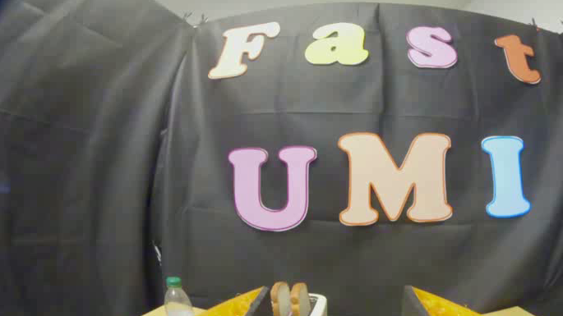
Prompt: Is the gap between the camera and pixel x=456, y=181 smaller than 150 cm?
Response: yes

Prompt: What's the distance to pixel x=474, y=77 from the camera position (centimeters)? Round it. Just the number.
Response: 74

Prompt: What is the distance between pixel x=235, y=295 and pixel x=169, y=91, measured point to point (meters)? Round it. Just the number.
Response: 0.97

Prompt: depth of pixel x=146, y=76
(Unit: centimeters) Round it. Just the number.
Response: 102

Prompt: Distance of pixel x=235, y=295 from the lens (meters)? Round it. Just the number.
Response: 0.79

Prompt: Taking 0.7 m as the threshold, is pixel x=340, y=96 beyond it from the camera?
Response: yes

